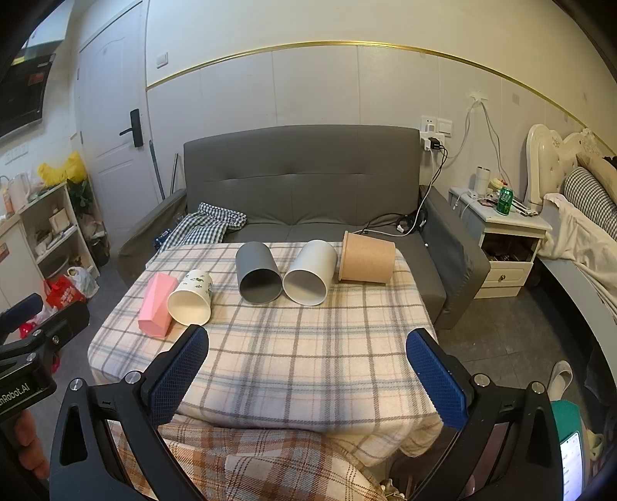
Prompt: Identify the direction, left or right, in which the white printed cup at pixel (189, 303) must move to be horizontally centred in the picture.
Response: right

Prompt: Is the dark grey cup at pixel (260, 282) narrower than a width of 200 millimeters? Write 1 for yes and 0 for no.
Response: 1

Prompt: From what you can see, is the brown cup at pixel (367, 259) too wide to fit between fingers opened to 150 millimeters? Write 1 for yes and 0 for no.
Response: 0

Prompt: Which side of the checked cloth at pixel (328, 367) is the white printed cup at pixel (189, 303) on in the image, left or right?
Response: left

